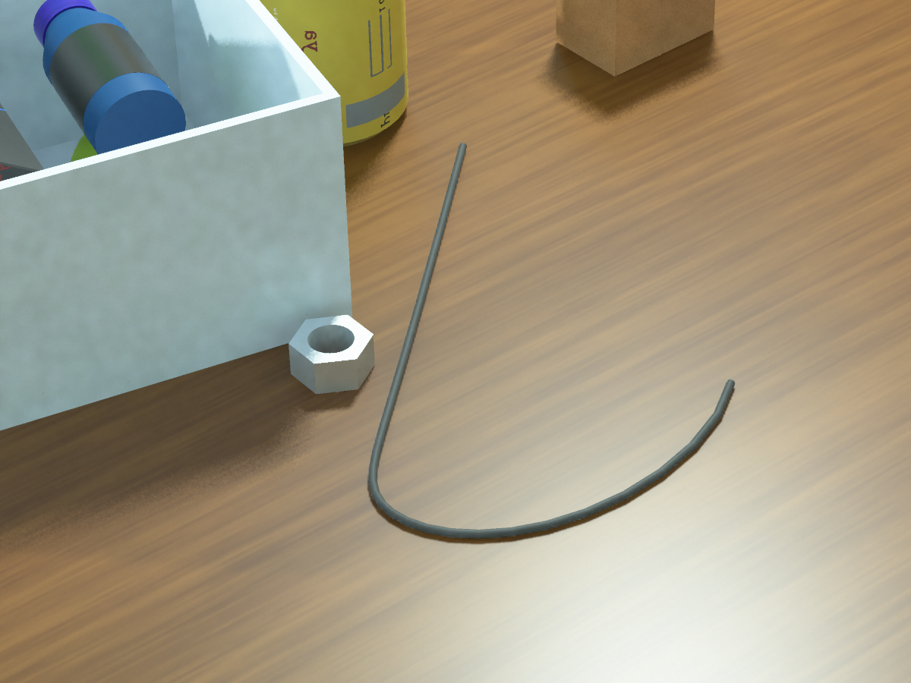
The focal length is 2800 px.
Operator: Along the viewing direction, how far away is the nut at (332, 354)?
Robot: The nut at (332, 354) has a depth from the camera of 1206 millimeters.
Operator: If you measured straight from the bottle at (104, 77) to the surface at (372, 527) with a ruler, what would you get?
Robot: The real-world distance between the bottle at (104, 77) and the surface at (372, 527) is approximately 240 millimeters.
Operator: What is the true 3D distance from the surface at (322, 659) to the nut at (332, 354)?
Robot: The segment joining the surface at (322, 659) and the nut at (332, 354) has a length of 171 millimeters.
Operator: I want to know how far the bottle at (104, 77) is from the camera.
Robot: From the lens, the bottle at (104, 77) is about 1224 millimeters away.
